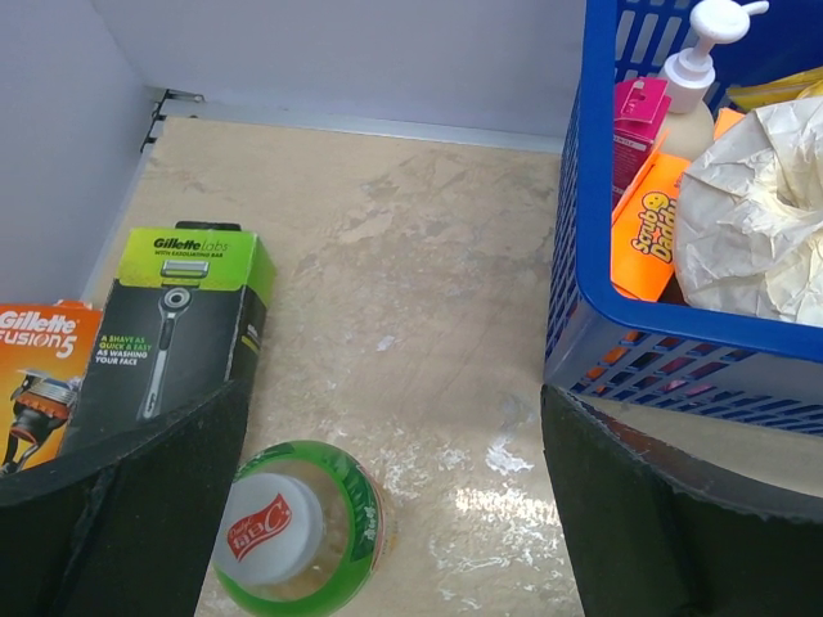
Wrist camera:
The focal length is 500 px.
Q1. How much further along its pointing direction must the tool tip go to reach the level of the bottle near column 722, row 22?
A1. 21 cm from the fingertips.

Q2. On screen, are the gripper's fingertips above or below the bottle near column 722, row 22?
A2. In the image, the gripper's fingertips are below the bottle near column 722, row 22.

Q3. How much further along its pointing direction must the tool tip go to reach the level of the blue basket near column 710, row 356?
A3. 6 cm from the fingertips.

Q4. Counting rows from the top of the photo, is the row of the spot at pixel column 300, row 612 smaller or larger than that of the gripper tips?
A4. The row number is larger for the spot at pixel column 300, row 612.

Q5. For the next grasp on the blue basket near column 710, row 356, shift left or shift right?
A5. Going by the photo, right.

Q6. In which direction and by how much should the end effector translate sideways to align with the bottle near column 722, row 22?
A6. 17 cm right or so.

